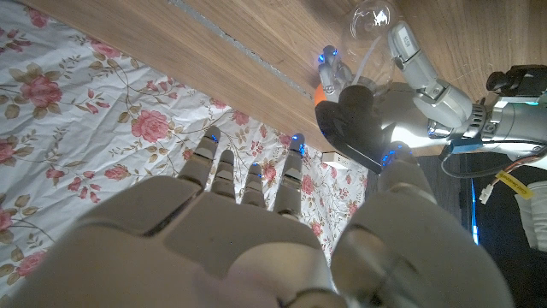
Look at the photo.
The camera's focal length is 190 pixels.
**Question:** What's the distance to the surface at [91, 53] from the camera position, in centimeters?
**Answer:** 43.7cm.

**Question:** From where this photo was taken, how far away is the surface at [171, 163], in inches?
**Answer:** 20.8in.

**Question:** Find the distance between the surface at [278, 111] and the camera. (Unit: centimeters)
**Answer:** 61.6cm.

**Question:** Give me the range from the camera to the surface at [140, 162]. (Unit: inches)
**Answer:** 19.0in.

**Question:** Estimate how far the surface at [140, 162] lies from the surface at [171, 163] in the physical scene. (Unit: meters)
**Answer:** 0.070m.

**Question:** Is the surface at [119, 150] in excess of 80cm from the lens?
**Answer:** No.

